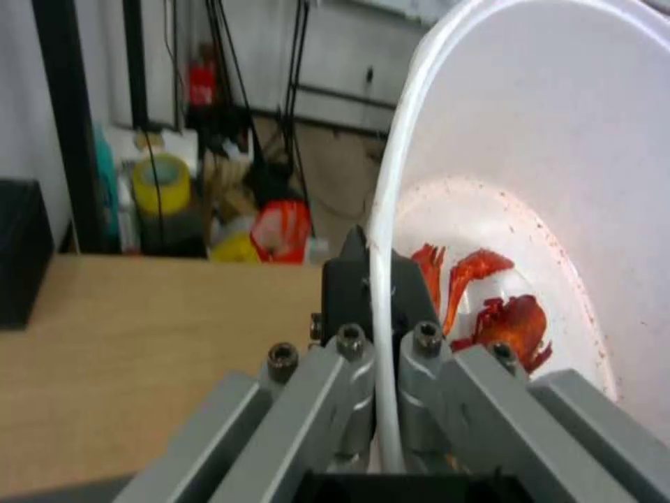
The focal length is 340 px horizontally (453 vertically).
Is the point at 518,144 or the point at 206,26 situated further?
the point at 206,26

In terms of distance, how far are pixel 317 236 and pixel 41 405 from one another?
1741 millimetres

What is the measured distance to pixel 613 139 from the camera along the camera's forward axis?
0.201 meters

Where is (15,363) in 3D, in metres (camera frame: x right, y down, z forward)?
(-0.385, 0.101, 0.405)

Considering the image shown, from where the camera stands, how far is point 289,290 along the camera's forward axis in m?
0.599

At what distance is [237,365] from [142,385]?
12.0 cm

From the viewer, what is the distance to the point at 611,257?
218 millimetres

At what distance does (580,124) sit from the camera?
205 mm

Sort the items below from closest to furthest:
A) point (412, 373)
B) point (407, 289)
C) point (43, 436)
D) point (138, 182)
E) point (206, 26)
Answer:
point (412, 373)
point (407, 289)
point (43, 436)
point (138, 182)
point (206, 26)

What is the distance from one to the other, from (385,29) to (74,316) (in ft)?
9.215

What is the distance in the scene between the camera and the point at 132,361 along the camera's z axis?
0.444 metres

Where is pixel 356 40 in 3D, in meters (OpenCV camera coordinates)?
(0.171, -1.279, 2.738)

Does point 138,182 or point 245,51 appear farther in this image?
point 245,51

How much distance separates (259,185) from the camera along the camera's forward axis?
1.974m

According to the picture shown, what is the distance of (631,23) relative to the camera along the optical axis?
172 mm

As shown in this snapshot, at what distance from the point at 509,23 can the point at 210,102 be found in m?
2.390

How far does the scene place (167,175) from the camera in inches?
32.40

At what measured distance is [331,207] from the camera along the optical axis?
92.20 inches

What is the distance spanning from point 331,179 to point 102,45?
173.1 centimetres

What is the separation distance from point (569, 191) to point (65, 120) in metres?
0.679

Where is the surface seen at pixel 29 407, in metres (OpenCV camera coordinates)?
(-0.346, 0.132, 0.381)

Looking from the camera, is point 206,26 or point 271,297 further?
point 206,26

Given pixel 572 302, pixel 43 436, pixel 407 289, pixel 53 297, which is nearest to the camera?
pixel 407 289
